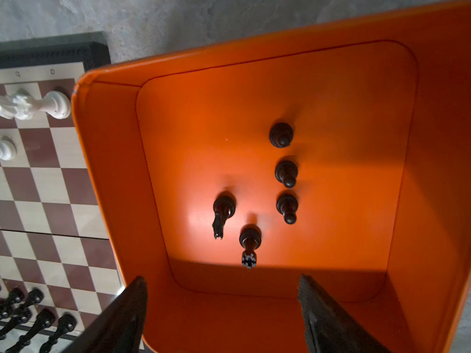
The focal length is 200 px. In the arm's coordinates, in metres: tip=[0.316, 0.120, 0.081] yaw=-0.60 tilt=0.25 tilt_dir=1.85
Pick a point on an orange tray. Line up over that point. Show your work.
Orange tray: pixel (435, 153)
Where the gripper would land: (236, 213)
Offset right in the image: about 0.105 m
Offset up in the image: about 0.055 m
Image right, in the arm's axes = (cos(yaw), sin(yaw)) = (cos(-0.60), sin(-0.60)) = (0.825, -0.565)
Image up, in the arm's axes = (-sin(yaw), cos(yaw)) = (0.565, 0.825)
Move = offset right * image right + offset up * image up = 0.105 * (0.825, -0.565) + 0.055 * (0.565, 0.825) = (0.118, -0.014) m
Target = tip + move = (0.316, 0.120) + (0.118, -0.014) = (0.434, 0.106) m
Distance to move = sqrt(0.118^2 + (-0.014)^2) = 0.119 m
Lined up before the move (within 0.02 m)? 0.119 >= 0.02, so no
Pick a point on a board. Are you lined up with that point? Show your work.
Board: pixel (23, 199)
Where the gripper would land: (236, 213)
Offset right in the image: about -0.196 m
Offset up in the image: about 0.001 m
Image right, in the arm's axes = (cos(yaw), sin(yaw)) = (cos(-0.60), sin(-0.60)) = (0.825, -0.565)
Image up, in the arm's axes = (-sin(yaw), cos(yaw)) = (0.565, 0.825)
Move = offset right * image right + offset up * image up = -0.196 * (0.825, -0.565) + 0.001 * (0.565, 0.825) = (-0.161, 0.112) m
Target = tip + move = (0.316, 0.120) + (-0.161, 0.112) = (0.155, 0.232) m
Distance to move = sqrt((-0.161)^2 + 0.112^2) = 0.196 m
Lined up (within 0.02 m)? 0.196 >= 0.02, so no
